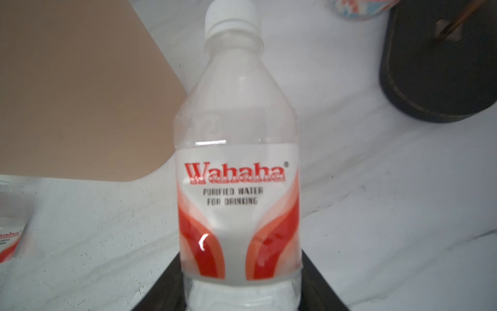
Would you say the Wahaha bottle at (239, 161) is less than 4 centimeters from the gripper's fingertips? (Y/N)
N
